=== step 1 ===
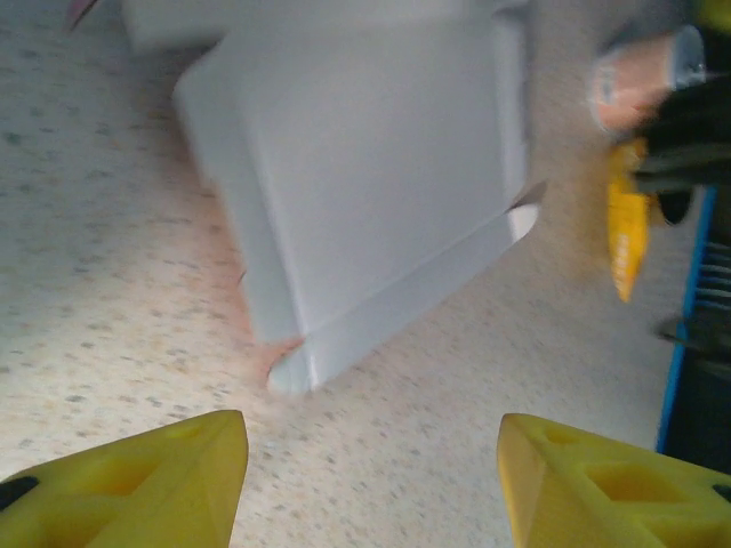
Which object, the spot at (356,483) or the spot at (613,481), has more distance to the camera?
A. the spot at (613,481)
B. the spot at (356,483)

B

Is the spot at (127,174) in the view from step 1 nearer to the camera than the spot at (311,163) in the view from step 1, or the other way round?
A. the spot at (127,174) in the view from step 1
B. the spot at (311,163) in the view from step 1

A

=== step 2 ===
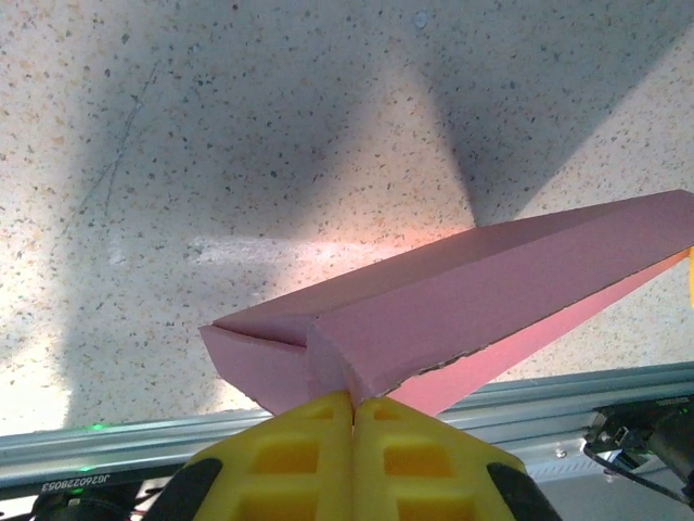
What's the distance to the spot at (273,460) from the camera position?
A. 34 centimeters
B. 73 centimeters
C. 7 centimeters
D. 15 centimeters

C

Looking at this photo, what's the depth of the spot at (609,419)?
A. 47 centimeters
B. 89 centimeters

A

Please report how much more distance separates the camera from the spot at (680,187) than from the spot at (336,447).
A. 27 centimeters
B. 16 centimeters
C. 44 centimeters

A

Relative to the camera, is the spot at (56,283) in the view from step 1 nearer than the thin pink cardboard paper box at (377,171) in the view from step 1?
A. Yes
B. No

A

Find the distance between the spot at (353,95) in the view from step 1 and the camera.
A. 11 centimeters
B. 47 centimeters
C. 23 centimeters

C

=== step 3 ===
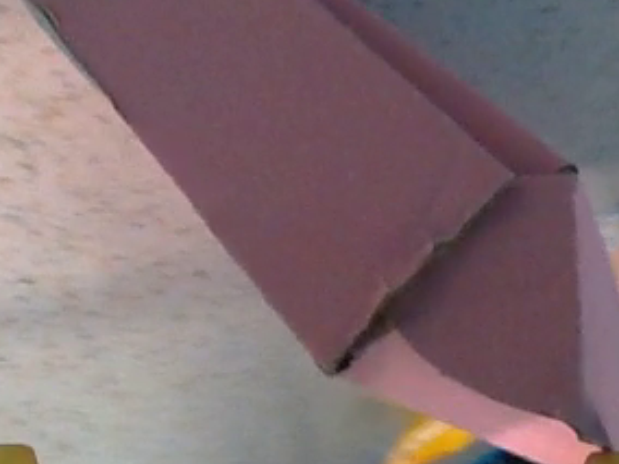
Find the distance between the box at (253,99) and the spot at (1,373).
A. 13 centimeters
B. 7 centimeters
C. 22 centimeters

C

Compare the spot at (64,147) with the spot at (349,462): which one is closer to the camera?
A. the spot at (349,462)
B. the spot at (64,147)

B

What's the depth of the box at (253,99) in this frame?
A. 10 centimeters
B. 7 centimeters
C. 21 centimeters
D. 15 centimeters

A

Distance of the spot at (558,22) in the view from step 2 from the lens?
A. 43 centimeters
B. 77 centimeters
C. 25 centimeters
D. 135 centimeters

C

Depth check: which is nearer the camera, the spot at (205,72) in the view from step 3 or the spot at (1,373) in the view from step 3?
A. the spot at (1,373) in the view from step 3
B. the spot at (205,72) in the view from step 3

B

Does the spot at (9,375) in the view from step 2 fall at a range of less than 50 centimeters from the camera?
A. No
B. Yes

B

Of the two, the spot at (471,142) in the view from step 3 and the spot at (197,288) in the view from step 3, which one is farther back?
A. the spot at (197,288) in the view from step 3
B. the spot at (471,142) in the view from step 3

A

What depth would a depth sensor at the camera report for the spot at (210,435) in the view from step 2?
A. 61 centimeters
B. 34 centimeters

B

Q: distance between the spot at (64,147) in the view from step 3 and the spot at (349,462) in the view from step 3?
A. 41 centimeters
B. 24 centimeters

A

